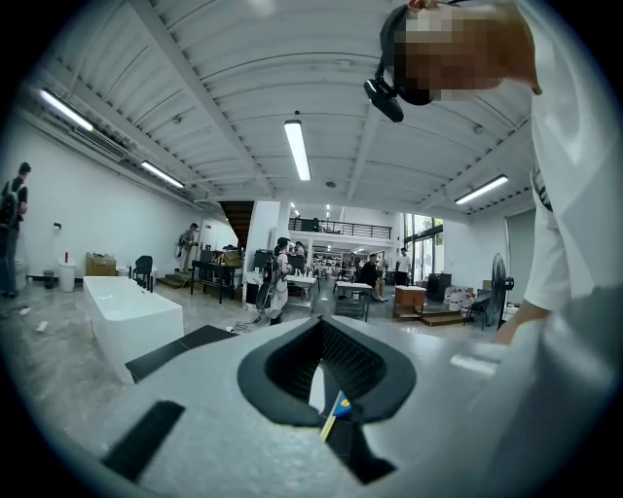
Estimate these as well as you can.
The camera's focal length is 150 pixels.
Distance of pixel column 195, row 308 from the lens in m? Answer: 2.27m
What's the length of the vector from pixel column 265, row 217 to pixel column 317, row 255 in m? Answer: 2.18m
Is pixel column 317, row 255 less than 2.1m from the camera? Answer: no
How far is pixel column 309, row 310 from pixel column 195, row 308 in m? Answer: 2.31m
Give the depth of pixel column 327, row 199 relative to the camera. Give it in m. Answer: 3.50m
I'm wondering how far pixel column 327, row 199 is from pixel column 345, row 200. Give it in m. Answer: 0.43m
